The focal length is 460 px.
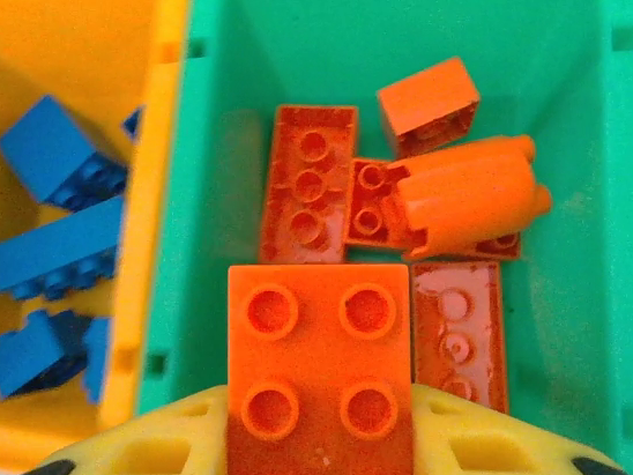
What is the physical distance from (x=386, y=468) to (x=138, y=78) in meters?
0.183

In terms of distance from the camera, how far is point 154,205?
12.6 centimetres

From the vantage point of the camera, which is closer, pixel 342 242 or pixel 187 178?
pixel 187 178

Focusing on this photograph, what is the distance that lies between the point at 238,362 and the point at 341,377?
0.68 inches

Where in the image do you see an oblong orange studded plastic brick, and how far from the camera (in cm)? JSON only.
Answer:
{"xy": [318, 390], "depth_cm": 7.4}

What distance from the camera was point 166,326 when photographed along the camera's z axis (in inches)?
4.67

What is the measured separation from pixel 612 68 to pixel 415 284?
0.093 m

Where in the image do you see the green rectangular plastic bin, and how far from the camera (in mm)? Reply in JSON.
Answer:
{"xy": [612, 192], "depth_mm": 105}

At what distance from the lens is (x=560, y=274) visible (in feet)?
0.418

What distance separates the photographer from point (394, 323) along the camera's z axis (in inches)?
2.94

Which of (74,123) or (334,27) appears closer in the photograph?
(334,27)

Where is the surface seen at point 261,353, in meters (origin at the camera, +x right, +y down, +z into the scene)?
(-0.009, 0.019, 0.075)

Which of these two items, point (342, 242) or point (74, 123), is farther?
point (74, 123)

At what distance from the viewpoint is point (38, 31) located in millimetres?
168

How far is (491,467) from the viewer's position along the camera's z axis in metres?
0.071

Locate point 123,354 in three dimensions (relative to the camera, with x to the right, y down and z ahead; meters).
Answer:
(-0.052, 0.031, 0.120)

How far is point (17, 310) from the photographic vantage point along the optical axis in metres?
0.210

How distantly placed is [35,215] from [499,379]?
219 mm

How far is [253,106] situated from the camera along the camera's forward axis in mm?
162
